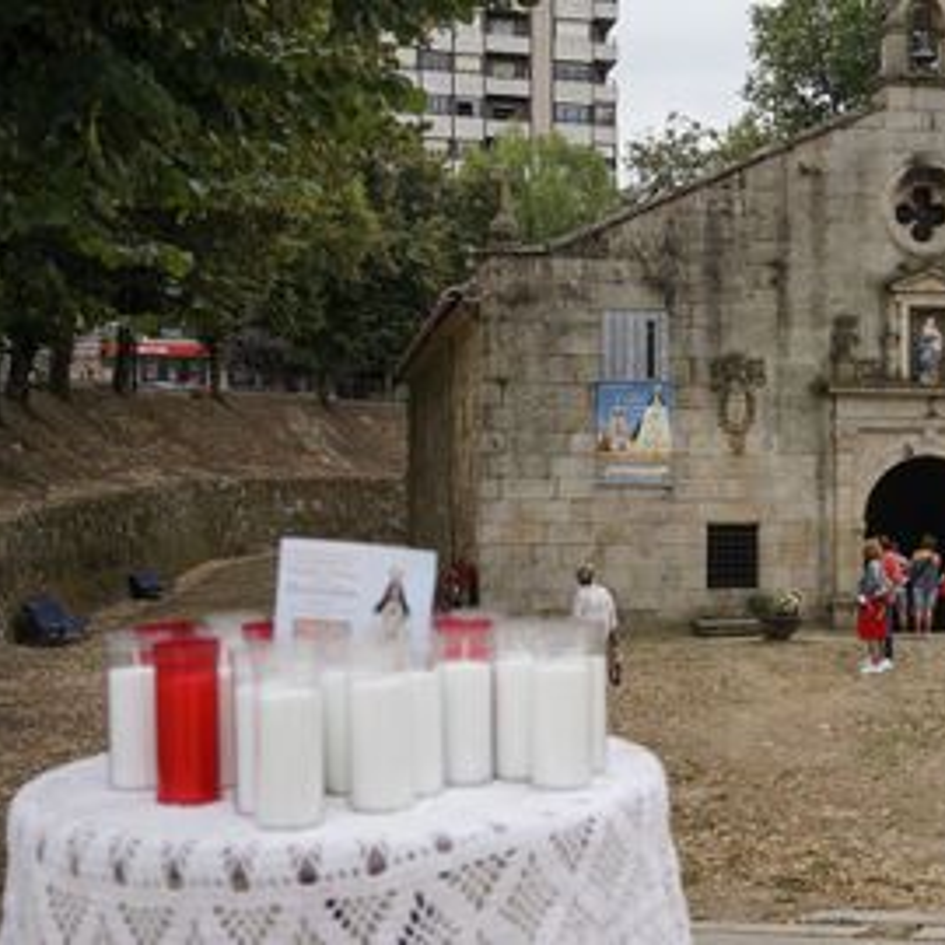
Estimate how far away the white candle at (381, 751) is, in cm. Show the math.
Edge pixels: (380, 673), (382, 812)
Physical size ≈ 32.9 cm
Apparent size = √((382 - 380)² + (812 - 673)²) = 139 px
Focal length ≈ 1760 px
Depth = focal length · physical size / apparent size = 1760 · 32.9 / 139 = 416.6 cm
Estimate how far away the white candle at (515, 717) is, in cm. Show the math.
Edge pixels: (512, 653), (514, 781)
Physical size ≈ 32.3 cm
Apparent size = √((514 - 512)² + (781 - 653)²) = 128 px
Depth = focal length · physical size / apparent size = 1760 · 32.3 / 128 = 444.1 cm
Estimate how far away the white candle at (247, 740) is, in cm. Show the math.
Edge pixels: (245, 682), (245, 814)
Physical size ≈ 30.9 cm
Apparent size = 814 - 682 = 132 px
Depth = focal length · physical size / apparent size = 1760 · 30.9 / 132 = 412.0 cm
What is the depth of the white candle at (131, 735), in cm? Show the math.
Edge pixels: (130, 663), (132, 790)
Physical size ≈ 32.1 cm
Apparent size = √((132 - 130)² + (790 - 663)²) = 127 px
Depth = focal length · physical size / apparent size = 1760 · 32.1 / 127 = 444.9 cm
